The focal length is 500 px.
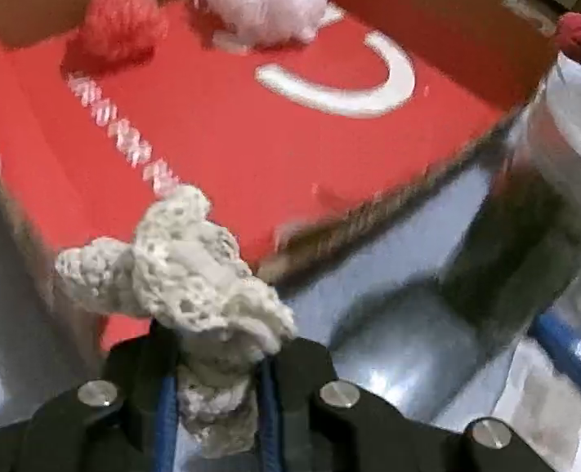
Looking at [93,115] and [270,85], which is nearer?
[93,115]

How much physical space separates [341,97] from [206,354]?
26.5 cm

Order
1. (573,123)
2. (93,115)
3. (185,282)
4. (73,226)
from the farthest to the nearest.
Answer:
(93,115) → (73,226) → (573,123) → (185,282)

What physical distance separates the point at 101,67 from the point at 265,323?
11.01 inches

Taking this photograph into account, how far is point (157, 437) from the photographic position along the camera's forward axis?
0.074 meters

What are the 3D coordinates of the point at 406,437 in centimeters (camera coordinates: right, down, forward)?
(1.9, 3.2, 7.4)

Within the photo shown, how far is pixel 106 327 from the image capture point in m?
0.154

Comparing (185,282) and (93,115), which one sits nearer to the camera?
(185,282)

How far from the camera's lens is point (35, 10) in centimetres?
29.5

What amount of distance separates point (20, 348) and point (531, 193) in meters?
0.213

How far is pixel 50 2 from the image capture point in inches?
11.76

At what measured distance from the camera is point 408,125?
0.325 m

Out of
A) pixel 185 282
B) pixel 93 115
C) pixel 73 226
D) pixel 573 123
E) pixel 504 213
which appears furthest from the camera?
pixel 93 115

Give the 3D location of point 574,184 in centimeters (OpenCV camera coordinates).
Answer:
(9.9, -1.4, 15.3)

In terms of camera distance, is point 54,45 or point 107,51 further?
point 54,45

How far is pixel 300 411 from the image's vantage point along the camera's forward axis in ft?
0.272

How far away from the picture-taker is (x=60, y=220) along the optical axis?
0.673 ft

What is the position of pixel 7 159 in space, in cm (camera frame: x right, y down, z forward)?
(-13.4, -3.4, 21.0)

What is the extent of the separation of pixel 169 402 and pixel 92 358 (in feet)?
0.303

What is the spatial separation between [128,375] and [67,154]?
20.7 centimetres

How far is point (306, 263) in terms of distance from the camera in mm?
247

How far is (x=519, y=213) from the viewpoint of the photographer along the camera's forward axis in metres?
0.179

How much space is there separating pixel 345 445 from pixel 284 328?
0.026 m
